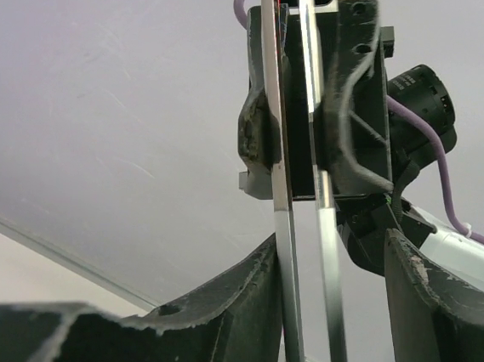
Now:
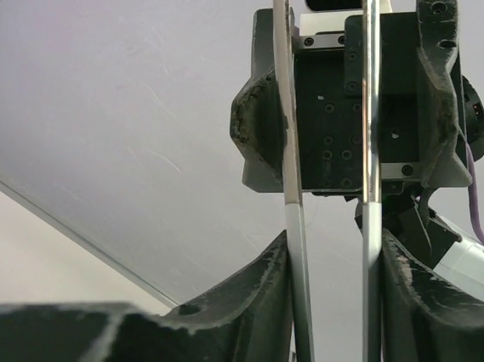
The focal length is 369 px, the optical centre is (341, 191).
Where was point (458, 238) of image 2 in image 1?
[433, 229]
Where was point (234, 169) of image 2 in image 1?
[211, 171]
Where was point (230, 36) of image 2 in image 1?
[190, 35]
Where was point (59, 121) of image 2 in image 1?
[21, 136]
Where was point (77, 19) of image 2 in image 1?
[26, 26]
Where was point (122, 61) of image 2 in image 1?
[80, 68]
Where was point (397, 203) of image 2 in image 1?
[369, 201]
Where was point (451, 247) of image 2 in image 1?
[426, 239]
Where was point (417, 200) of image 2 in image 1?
[389, 195]
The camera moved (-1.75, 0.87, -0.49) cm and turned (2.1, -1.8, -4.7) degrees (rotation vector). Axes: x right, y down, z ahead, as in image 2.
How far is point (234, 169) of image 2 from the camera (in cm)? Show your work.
In image 1: (211, 171)
Lens distortion: small
Corrected for the turn = (211, 171) rotated by (-2.1, 1.8, 4.7) degrees = (226, 175)
Parallax in x = 226 − 234 = -8 px, too small to triangulate
Depth by eye ≈ 64.4 cm
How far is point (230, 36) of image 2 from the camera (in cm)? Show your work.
In image 1: (190, 35)
Lens distortion: small
Corrected for the turn = (190, 35) rotated by (-2.1, 1.8, 4.7) degrees = (218, 41)
Parallax in x = 218 − 230 = -12 px
Pixels from centre = 218 − 341 = -123 px
Depth = (focal length × move right − pixels from centre × move ahead) / parallax = (369 × (-1.75) − (-123) × (-0.49)) / (-12) = (-645.75 − 60.27) / (-12) = -706.02 / (-12) = 58.8 cm
